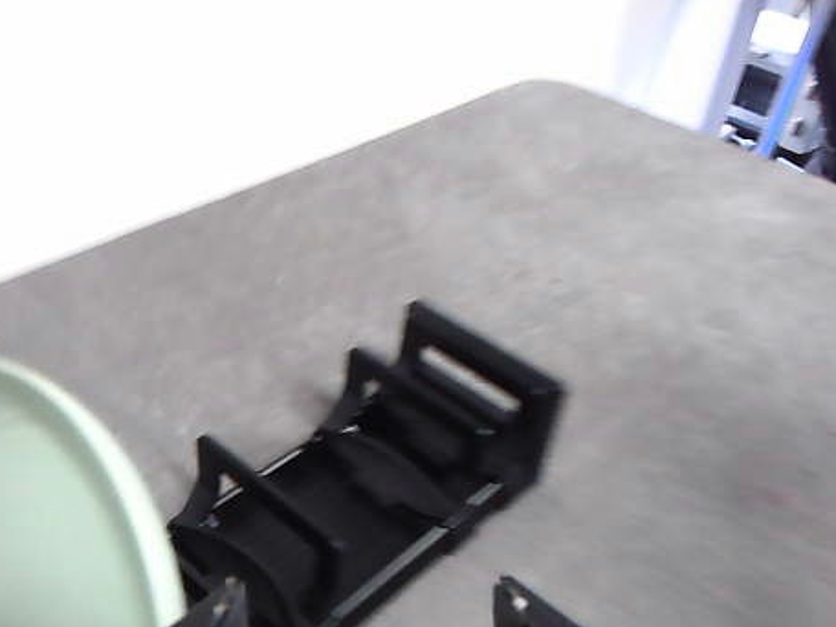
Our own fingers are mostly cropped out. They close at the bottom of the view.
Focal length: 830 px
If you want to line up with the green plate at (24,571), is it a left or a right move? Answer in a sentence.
To reach the green plate at (24,571), the hand has to go left.
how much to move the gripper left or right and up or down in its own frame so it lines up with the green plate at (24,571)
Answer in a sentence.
Aligning the claw with the green plate at (24,571) in the end effector's frame takes 142 mm left and 99 mm down.
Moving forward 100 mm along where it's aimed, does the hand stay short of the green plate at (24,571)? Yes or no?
Yes.
